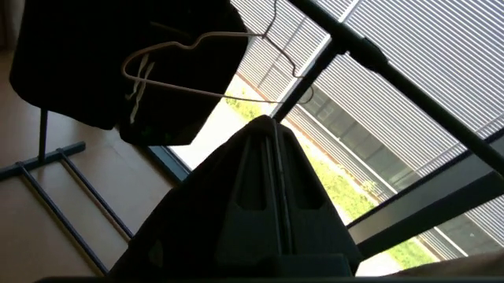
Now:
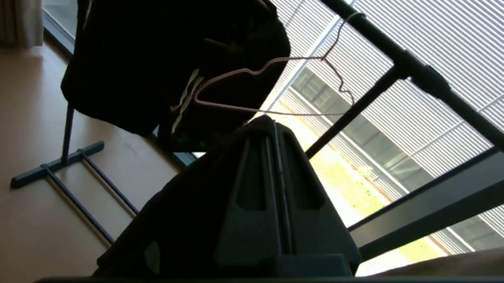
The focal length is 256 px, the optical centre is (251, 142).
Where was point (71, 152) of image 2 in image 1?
[49, 151]
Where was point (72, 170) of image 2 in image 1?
[50, 170]
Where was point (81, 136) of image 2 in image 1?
[60, 134]
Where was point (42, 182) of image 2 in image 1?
[16, 181]
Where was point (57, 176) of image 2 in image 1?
[33, 175]
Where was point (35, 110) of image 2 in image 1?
[15, 109]
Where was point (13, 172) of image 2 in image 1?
out of view
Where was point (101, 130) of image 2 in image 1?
[81, 129]
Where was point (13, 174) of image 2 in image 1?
out of view
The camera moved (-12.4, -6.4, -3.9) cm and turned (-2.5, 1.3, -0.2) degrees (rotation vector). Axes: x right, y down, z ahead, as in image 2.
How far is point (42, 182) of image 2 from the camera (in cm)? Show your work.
In image 1: (16, 181)
Lens distortion: too large to triangulate
Estimated depth: about 106.2 cm
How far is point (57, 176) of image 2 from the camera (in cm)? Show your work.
In image 1: (33, 175)
Lens distortion: too large to triangulate
Estimated depth: about 110.3 cm
